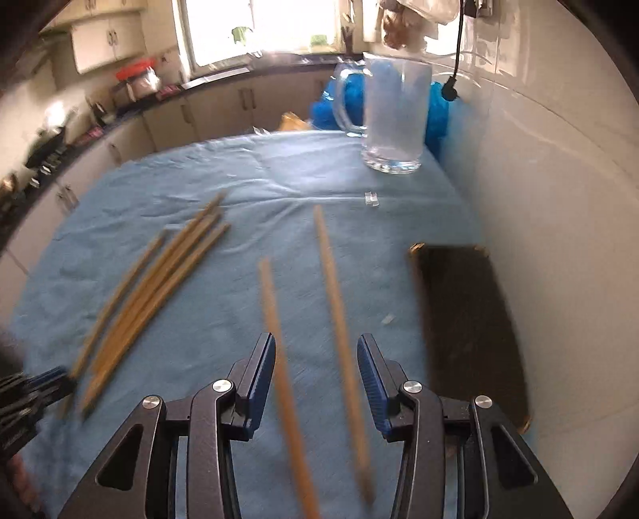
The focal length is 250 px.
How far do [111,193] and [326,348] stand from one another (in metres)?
0.48

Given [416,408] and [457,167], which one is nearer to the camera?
[416,408]

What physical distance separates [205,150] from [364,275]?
365 millimetres

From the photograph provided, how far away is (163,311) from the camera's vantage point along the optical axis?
17.6cm

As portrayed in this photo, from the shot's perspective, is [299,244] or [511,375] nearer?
[511,375]

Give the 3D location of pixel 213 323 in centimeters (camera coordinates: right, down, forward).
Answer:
(-7.5, 3.6, 16.9)

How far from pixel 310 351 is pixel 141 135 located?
1.67 metres

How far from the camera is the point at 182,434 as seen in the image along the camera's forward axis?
64 mm

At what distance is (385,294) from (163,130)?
5.403ft

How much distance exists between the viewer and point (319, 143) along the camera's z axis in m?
0.34

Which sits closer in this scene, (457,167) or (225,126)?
(457,167)

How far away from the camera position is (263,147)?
343 mm

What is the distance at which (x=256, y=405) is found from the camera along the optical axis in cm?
7.7

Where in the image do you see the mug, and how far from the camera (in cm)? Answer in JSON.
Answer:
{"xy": [395, 116], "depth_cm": 23.3}

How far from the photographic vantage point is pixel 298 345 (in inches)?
6.22

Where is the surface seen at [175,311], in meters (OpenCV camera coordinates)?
(-0.113, 0.029, 0.176)

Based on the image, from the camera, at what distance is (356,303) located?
0.17 m

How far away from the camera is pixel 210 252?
0.696ft
